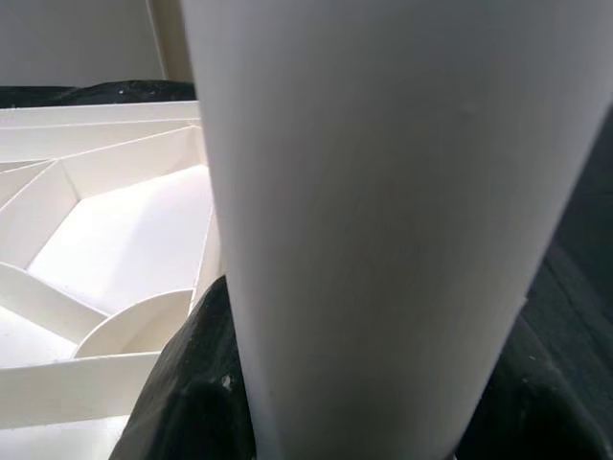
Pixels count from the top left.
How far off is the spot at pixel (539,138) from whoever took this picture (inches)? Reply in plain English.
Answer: The camera is 1.9 inches from the spot at pixel (539,138).
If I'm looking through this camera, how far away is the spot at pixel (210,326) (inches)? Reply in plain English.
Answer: Close to 2.5 inches.
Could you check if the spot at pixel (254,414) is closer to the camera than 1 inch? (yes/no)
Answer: no
